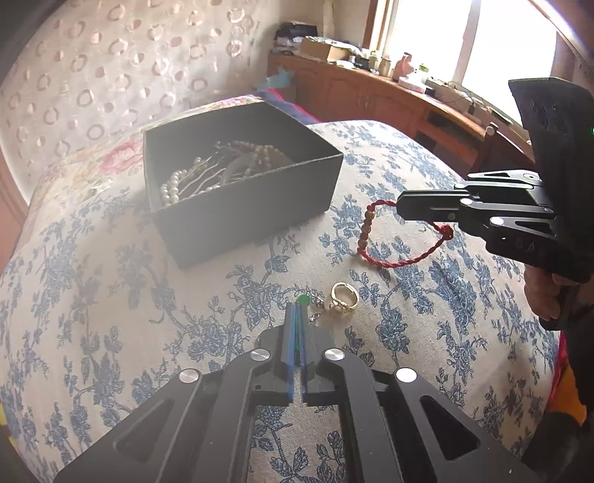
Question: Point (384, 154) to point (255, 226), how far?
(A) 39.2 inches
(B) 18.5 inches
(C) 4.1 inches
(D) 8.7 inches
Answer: D

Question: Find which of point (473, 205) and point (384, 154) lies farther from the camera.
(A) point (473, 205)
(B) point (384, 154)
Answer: B

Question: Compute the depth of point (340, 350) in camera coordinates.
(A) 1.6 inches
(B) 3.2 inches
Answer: B

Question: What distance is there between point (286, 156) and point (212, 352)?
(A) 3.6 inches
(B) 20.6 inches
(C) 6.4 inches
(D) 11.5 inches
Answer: C

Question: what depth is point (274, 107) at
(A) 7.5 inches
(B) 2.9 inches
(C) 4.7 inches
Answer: A

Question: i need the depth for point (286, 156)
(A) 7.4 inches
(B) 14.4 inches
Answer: A

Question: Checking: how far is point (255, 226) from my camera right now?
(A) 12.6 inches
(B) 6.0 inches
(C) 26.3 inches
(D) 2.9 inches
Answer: B

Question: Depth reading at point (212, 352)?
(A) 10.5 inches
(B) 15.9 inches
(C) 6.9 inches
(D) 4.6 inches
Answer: D

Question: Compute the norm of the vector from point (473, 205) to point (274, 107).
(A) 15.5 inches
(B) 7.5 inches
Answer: B

